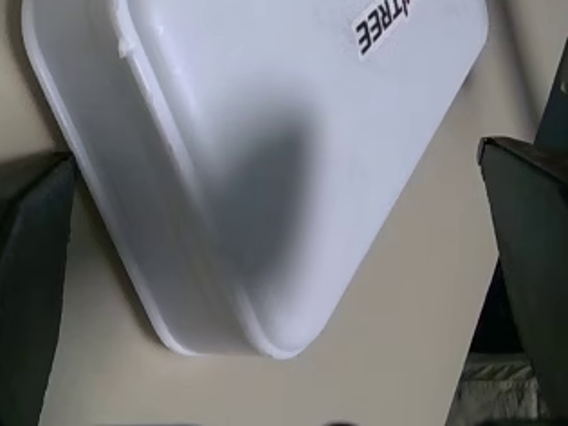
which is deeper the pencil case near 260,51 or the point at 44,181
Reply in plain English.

Of the pencil case near 260,51 and the point at 44,181, the one sitting further away is the pencil case near 260,51.

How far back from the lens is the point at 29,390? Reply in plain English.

The camera sees the point at 29,390 at a depth of 9.5 cm.

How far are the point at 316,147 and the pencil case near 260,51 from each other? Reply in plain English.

As the crow flies, the point at 316,147 to the pencil case near 260,51 is 2.6 cm.

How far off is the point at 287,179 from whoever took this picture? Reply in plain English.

Seen from the camera, the point at 287,179 lies at a depth of 13.6 cm.

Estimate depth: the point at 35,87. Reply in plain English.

The camera sees the point at 35,87 at a depth of 11.8 cm.

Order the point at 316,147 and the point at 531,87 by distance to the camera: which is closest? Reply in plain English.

Comparing how far the point at 316,147 and the point at 531,87 are from the camera, the nearer is the point at 316,147.

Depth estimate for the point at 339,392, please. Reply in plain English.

From the viewpoint of this photo, the point at 339,392 is 21.8 cm away.

